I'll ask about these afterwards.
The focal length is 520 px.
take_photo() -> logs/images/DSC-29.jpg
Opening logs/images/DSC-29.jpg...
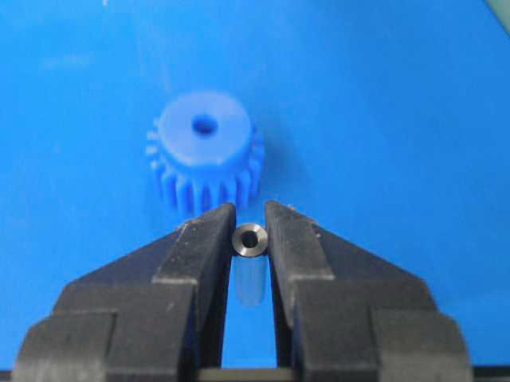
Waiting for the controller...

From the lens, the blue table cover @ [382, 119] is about 334 millimeters away.
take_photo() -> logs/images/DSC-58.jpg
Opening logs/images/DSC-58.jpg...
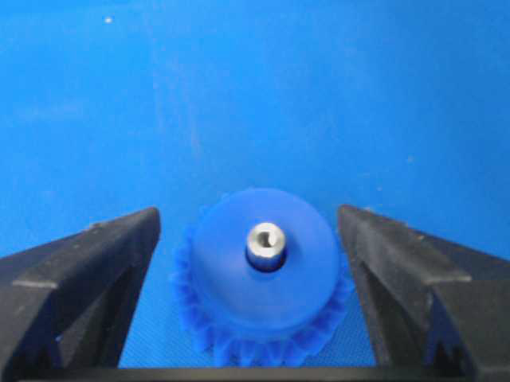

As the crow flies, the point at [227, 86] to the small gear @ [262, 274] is 123 millimeters.
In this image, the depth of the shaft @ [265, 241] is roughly 155 millimeters.
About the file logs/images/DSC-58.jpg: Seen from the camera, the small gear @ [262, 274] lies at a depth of 159 millimeters.
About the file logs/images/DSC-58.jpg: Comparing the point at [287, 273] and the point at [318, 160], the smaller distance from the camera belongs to the point at [287, 273].
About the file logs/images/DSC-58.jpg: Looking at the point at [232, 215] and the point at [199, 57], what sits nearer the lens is the point at [232, 215].
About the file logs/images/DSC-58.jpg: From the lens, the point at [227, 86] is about 253 millimeters away.
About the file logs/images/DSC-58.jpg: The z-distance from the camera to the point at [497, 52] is 275 millimeters.
